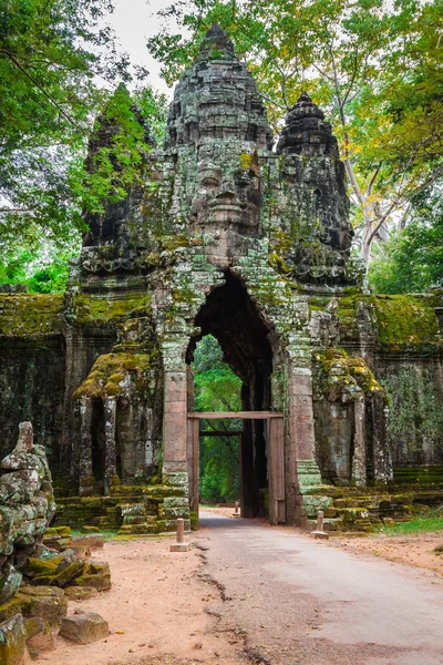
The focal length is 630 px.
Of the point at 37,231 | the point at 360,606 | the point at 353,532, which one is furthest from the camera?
the point at 37,231

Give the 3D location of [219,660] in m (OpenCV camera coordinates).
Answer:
(-0.01, 2.35, 4.54)

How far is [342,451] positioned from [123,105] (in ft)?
29.3

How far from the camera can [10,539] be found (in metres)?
5.52

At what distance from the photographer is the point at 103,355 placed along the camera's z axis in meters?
15.3

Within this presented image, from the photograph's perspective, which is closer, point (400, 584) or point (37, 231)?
point (400, 584)

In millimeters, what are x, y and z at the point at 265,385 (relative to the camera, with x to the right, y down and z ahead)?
(1296, 1559, 18766)

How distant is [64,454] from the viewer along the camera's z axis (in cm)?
1617

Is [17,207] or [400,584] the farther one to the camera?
[17,207]

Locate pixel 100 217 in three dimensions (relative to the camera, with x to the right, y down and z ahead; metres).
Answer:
(-3.56, -3.36, 18.59)

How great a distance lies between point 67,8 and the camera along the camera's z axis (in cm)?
1020

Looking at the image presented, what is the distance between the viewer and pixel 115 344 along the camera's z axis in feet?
54.6

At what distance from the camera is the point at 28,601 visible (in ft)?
17.7

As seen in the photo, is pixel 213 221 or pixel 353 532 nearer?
pixel 353 532

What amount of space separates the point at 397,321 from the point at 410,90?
8.24 meters

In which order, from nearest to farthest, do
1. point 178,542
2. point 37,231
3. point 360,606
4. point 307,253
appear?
point 360,606 < point 178,542 < point 37,231 < point 307,253

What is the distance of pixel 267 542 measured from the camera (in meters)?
11.2

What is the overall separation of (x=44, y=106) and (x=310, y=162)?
11.2 metres

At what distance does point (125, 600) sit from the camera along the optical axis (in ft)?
21.6

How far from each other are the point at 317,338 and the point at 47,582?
10.1 metres

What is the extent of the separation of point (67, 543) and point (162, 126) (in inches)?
1073

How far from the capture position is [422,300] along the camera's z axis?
19859mm

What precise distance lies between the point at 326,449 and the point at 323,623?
9.64 meters
